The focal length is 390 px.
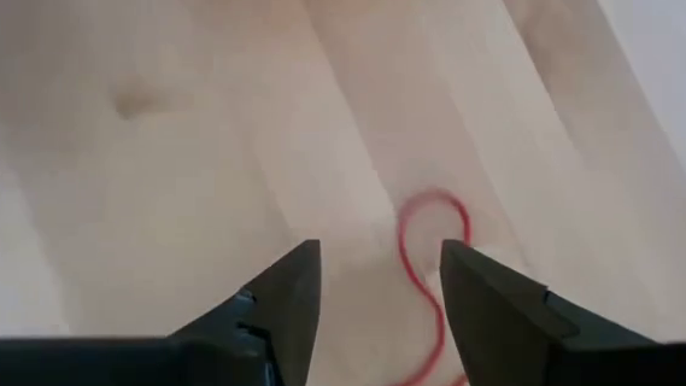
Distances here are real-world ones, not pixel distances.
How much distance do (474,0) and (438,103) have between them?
5.6cm

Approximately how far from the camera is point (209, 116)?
0.178 metres

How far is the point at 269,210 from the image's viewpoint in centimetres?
17.5

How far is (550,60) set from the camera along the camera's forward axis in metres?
0.191

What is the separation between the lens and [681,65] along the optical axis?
0.639 feet

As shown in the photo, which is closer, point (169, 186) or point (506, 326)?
point (506, 326)

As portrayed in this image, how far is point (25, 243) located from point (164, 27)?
112 mm

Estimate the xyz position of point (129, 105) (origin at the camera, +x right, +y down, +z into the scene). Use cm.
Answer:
(-9.5, -3.9, 17.6)

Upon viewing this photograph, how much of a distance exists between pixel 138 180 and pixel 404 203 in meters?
0.118

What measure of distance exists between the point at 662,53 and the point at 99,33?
27.3 centimetres

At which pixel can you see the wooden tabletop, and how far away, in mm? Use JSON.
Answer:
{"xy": [180, 158], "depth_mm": 175}

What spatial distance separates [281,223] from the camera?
17.4cm

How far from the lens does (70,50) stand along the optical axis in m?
0.177

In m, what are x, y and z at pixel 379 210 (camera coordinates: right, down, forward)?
(0.016, 0.008, 0.177)

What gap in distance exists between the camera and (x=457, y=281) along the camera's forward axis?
0.338ft

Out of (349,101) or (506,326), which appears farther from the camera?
(349,101)

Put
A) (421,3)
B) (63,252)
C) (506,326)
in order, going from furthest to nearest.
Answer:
(421,3), (63,252), (506,326)

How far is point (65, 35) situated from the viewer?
17.8 centimetres
